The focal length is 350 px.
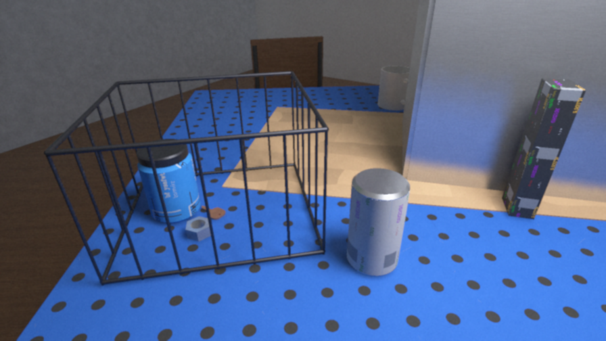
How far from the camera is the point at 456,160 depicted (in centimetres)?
58.4

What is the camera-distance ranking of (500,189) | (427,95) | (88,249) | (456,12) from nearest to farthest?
1. (88,249)
2. (456,12)
3. (427,95)
4. (500,189)

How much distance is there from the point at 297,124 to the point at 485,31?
304mm

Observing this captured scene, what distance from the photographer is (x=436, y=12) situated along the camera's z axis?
48.5 cm

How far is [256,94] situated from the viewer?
107.6 centimetres

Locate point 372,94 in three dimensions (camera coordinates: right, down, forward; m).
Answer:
(0.212, -0.233, 1.062)

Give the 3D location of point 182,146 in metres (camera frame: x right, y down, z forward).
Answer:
(-0.174, -0.035, 0.502)

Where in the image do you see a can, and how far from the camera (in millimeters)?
(377, 220), 386 millimeters

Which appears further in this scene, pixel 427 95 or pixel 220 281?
pixel 427 95

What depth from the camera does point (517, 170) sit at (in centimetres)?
51.6

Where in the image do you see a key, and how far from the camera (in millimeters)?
(216, 212), 542 millimeters

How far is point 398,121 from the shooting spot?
86.5cm

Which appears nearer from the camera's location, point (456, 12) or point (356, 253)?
point (356, 253)

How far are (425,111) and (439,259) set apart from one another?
0.769 feet

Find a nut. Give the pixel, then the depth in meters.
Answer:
[199,232], 0.484 meters

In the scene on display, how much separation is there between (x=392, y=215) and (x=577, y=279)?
0.255 metres

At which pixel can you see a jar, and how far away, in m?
(171, 182), 0.487 m

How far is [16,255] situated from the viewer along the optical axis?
1.683 m

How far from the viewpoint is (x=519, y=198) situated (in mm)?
512

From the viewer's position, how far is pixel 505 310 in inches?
15.22

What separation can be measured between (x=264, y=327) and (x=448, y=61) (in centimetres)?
44.1
